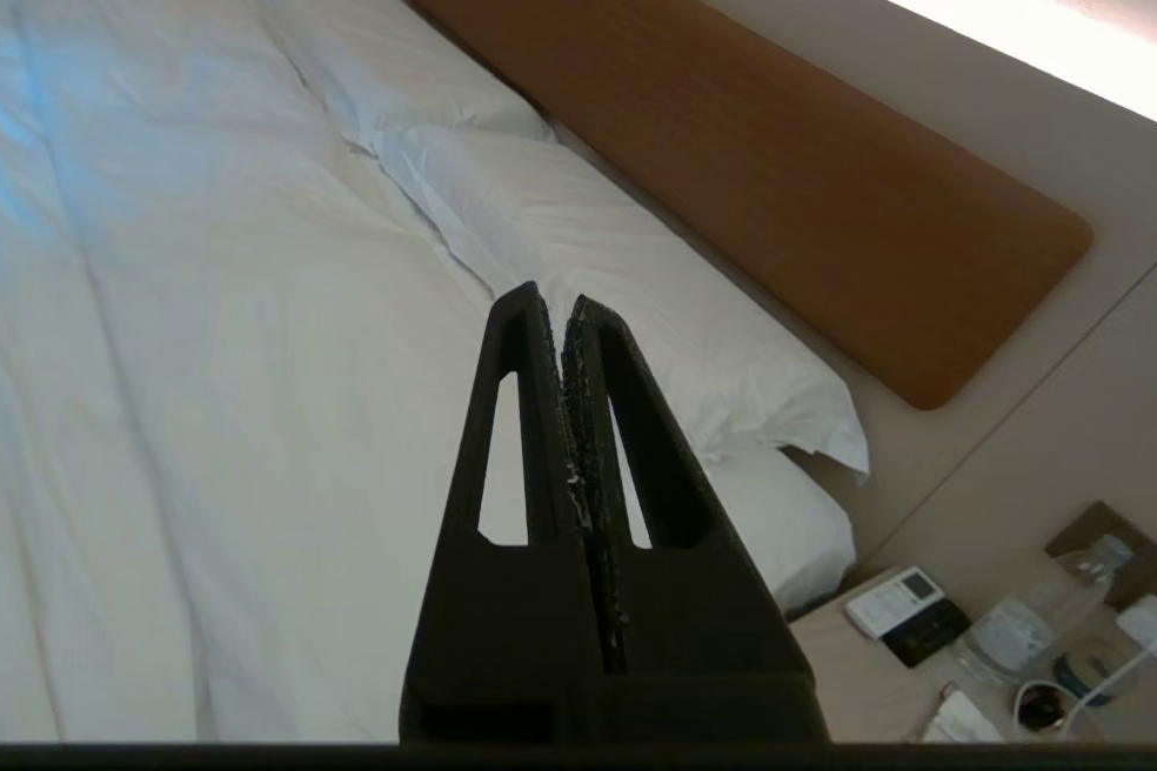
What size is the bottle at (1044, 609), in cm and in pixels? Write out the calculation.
True size ≈ 23.9 cm
Edges: (974, 673), (1121, 541)
Apparent size = √((1121 − 974)² + (673 − 541)²) = 198 px
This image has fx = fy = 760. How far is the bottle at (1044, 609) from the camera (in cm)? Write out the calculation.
Depth = focal length × true size / apparent size = 760 × 23.9 / 198 = 91.7 cm
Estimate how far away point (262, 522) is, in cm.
59.3
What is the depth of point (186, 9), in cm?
153.9
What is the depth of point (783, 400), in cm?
109.5
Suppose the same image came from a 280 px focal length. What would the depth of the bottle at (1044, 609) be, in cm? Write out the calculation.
Depth = focal length × true size / apparent size = 280 × 23.9 / 198 = 33.8 cm
